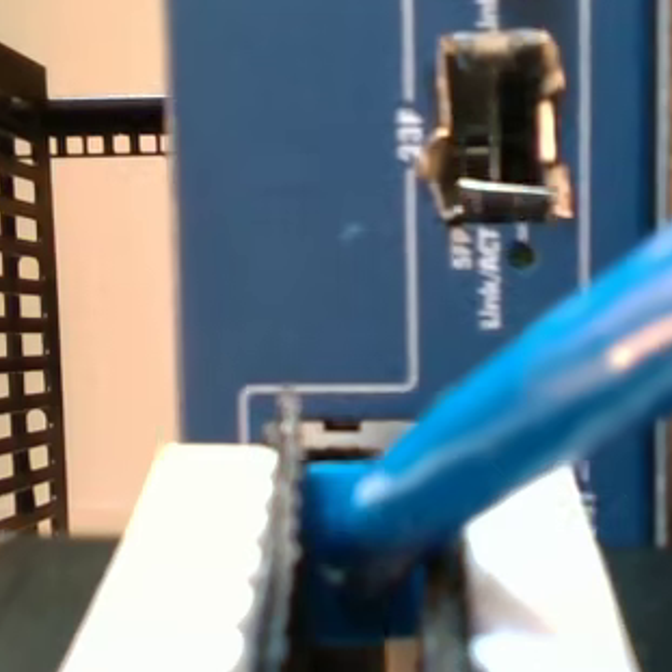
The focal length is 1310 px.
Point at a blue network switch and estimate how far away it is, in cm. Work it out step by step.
Location: (329, 284)
Endpoints: (178, 208), (651, 208)
Size in the image = 651 - 178 = 473 px
Real size: about 4.1 cm
Distance = focal length * real size / size in the image = 1310 * 4.1 / 473 = 11.4 cm
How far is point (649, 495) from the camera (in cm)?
11.6
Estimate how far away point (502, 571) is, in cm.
8.9
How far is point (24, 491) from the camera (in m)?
0.494
